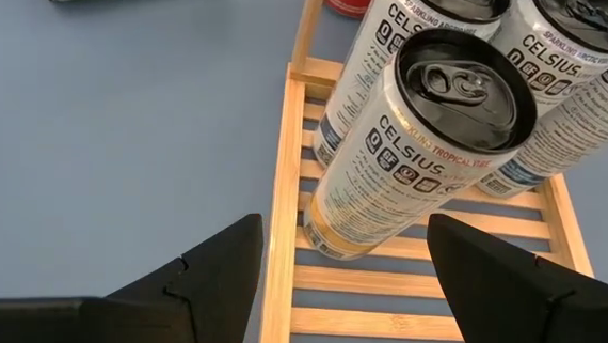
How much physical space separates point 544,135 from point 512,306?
202 mm

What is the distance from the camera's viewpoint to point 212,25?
309 mm

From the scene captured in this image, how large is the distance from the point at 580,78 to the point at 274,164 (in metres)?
0.189

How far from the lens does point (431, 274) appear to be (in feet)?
0.798

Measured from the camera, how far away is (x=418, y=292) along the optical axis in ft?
0.763

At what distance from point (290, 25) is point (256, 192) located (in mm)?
173

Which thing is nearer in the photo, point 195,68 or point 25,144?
point 25,144

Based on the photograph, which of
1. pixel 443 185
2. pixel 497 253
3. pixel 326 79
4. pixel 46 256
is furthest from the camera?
pixel 326 79

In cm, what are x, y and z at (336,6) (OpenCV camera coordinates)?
(3.2, -16.1, 33.5)

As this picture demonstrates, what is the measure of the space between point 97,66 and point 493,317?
0.301 m

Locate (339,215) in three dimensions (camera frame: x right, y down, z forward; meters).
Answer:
(0.018, 0.022, 0.170)

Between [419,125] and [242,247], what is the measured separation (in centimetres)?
6.1

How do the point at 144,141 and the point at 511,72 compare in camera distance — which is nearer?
the point at 511,72

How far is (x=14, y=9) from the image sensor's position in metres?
0.277

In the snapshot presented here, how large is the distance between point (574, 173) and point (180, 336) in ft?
1.256

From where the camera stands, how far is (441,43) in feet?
0.389

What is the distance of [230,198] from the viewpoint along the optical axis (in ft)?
0.797

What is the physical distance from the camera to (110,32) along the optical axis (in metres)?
0.285

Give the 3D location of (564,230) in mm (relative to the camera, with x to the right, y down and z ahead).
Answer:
(207, 47, 265)

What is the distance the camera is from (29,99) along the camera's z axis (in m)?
0.246

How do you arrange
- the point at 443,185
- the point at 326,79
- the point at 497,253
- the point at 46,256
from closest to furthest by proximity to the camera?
the point at 497,253 < the point at 443,185 < the point at 46,256 < the point at 326,79

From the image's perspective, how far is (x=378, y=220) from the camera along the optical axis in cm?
15.1

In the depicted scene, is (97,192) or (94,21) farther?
(94,21)
